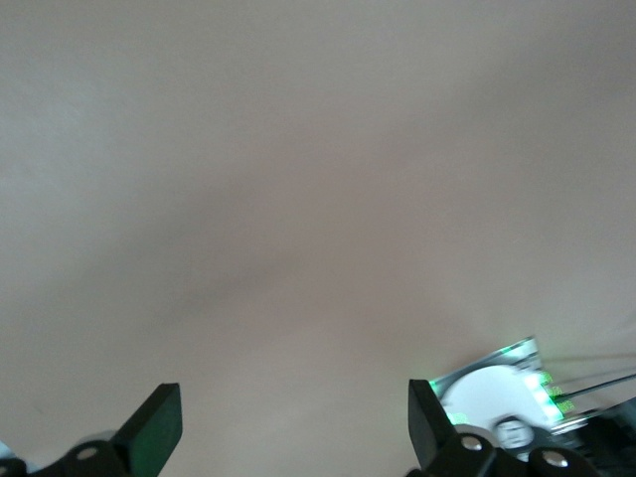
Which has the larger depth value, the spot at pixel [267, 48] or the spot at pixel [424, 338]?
the spot at pixel [424, 338]
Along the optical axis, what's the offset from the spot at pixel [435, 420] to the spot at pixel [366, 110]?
30.8 cm
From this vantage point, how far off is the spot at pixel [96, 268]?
46.1 cm
